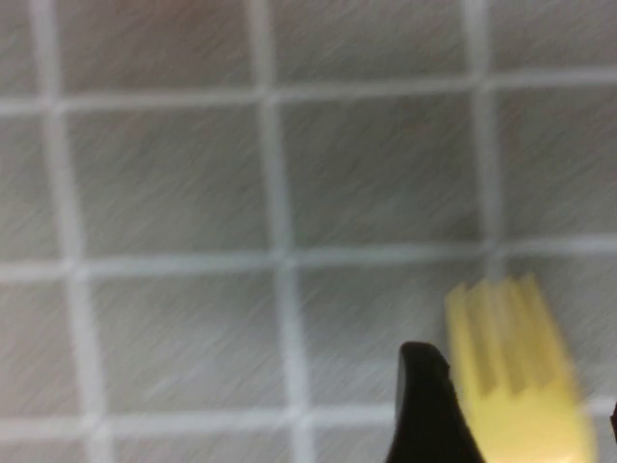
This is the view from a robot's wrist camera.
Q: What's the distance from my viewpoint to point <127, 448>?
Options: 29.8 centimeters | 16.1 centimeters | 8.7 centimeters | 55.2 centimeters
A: 16.1 centimeters
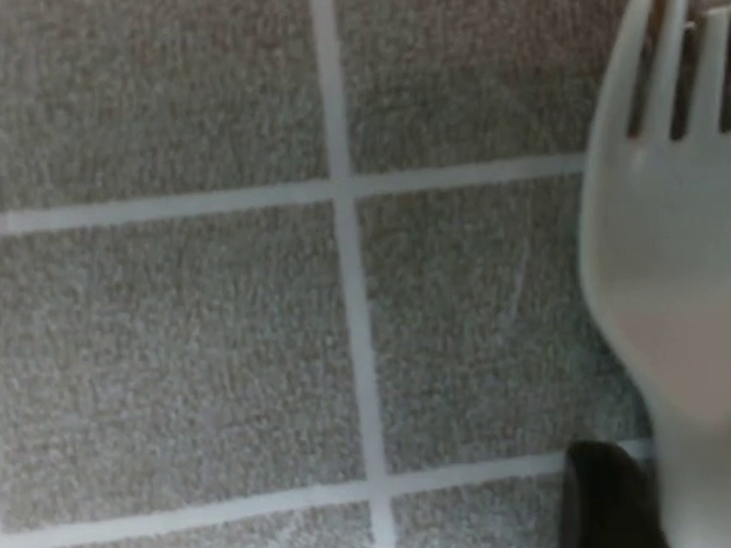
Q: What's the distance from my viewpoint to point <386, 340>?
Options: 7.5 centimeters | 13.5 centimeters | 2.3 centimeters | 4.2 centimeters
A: 13.5 centimeters
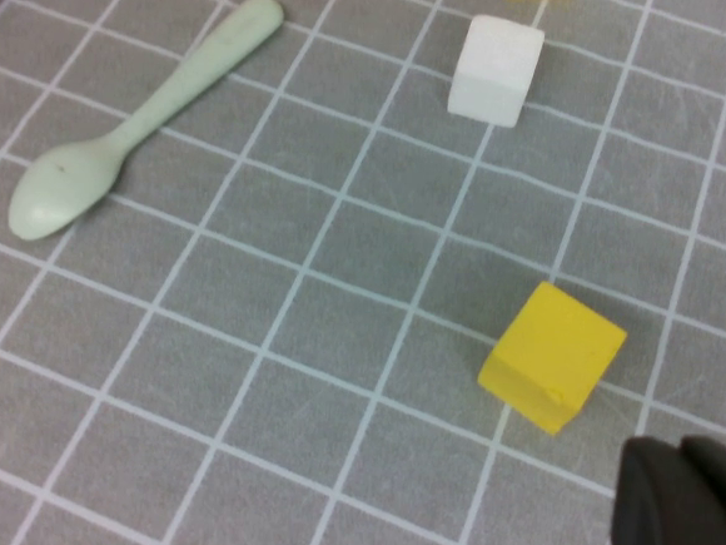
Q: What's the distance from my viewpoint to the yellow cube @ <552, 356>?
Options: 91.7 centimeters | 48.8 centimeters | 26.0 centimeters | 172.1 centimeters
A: 26.0 centimeters
